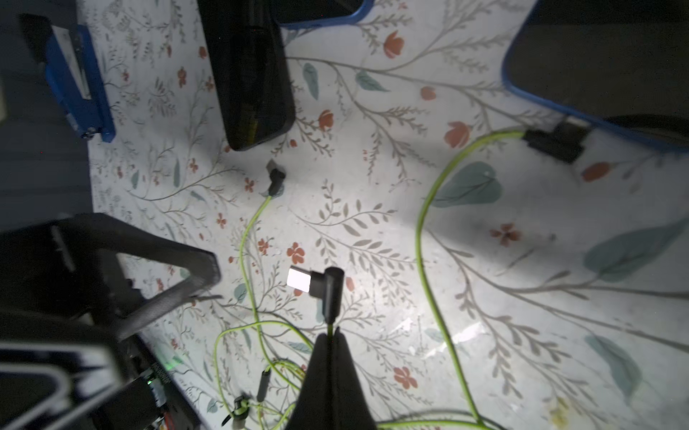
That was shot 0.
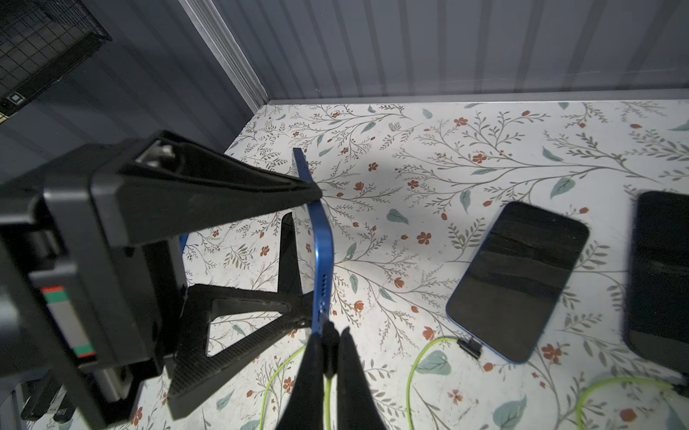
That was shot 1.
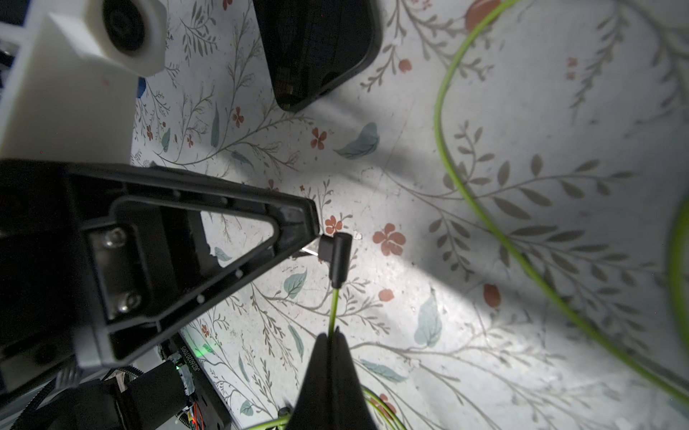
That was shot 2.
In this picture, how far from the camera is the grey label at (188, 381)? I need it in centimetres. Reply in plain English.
The camera is 31.0 cm from the grey label at (188, 381).
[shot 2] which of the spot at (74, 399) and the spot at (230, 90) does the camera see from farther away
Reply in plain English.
The spot at (74, 399) is farther.
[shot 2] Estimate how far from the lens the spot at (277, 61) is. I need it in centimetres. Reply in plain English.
I'd say 14.4 cm.
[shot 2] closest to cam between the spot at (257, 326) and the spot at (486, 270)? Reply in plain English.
Closer: the spot at (486, 270)
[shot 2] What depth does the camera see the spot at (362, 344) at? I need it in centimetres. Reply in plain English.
Its depth is about 14.5 cm.
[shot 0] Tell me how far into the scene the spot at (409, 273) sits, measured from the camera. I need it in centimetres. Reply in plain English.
14.0 cm or so.
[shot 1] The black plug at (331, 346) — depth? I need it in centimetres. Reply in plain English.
8.5 cm from the camera.
